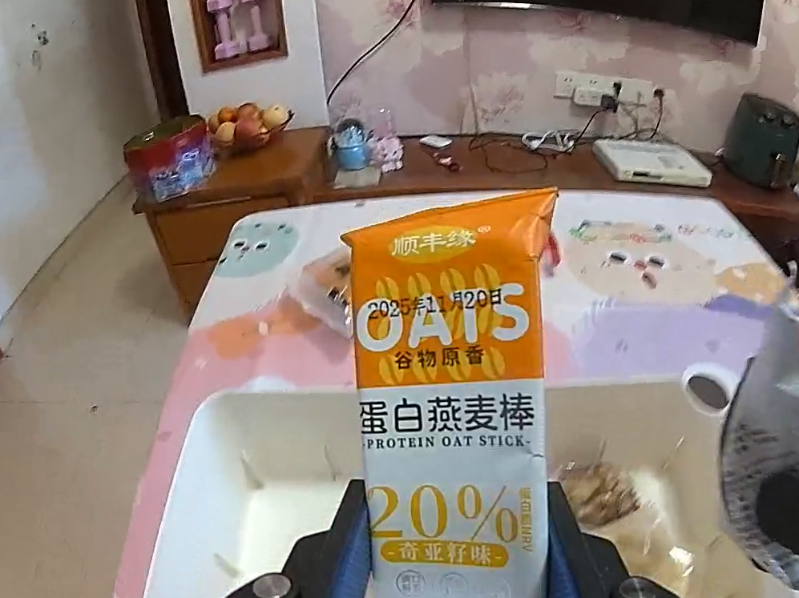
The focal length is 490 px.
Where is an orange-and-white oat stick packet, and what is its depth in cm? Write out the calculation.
Location: (451, 439)
Endpoints: (362, 442), (544, 439)
Span in pixels = sqrt((544 - 362)^2 + (442 - 439)^2) = 182 px
Actual span ≈ 3.9 cm
Depth = focal length * actual span / span in pixels = 490 * 3.9 / 182 = 10.5 cm
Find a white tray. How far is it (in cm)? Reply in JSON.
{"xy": [227, 447], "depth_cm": 28.4}
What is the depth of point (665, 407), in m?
0.285
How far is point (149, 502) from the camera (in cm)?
31.4
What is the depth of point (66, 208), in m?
1.808
